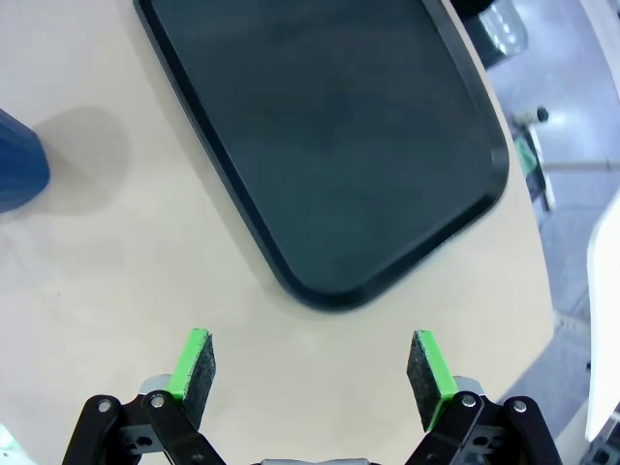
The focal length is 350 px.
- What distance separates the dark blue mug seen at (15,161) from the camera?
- 14.7 cm.
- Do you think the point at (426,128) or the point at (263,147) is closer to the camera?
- The point at (263,147).
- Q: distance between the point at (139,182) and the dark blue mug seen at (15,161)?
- 9.6 cm.
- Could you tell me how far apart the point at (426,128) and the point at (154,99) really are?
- 23.1 cm.
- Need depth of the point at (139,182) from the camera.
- 23.0 cm.
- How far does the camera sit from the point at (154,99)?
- 22.6 cm.
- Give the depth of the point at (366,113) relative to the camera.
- 27.6 cm.
